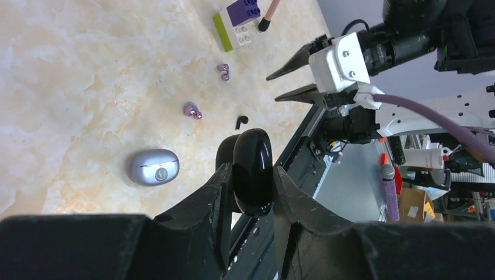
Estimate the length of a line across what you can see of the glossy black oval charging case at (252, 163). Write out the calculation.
Physical size ≈ 5.0 cm
Edges: (252, 129), (252, 216)
Apparent size = 216 − 129 = 87 px
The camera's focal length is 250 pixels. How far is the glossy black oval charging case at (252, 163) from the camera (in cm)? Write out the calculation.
Distance = focal length × physical size / apparent size = 250 × 5.0 / 87 = 14.4 cm
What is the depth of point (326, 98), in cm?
30.2
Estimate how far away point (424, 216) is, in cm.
266.5
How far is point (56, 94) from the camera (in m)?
0.277
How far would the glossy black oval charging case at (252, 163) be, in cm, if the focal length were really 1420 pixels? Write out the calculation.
Distance = focal length × physical size / apparent size = 1420 × 5.0 / 87 = 81.6 cm
